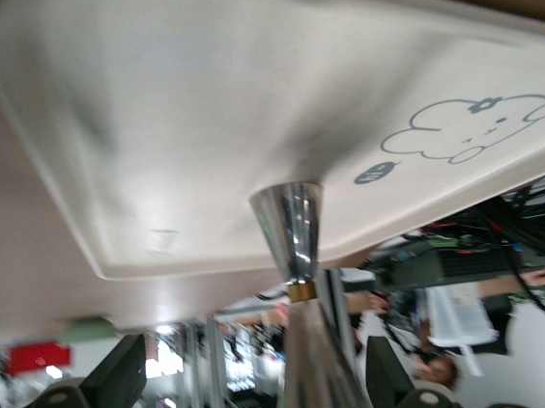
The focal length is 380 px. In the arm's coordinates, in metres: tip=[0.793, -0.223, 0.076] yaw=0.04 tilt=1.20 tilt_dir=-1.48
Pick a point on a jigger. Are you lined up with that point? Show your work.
Jigger: pixel (301, 310)
Spot straight below the gripper: (233, 193)
Error right in the image ≈ 0.024 m
Error up in the image ≈ -0.012 m
Image right, in the arm's axes = (cos(yaw), sin(yaw)) = (cos(0.04), sin(0.04)) = (0.999, 0.040)
Image up, in the arm's axes = (-sin(yaw), cos(yaw)) = (-0.040, 0.999)
Move = error right × image right + error up × image up = 0.024 × (0.999, 0.040) + (-0.012) × (-0.040, 0.999) = (0.024, -0.011) m
New position = tip + move = (0.793, -0.223) + (0.024, -0.011) = (0.817, -0.234) m
Length of the move = √(0.024² + (-0.011)²) = 0.026 m
Lined up (within 0.02 m)? 0.026 ≥ 0.02, so no
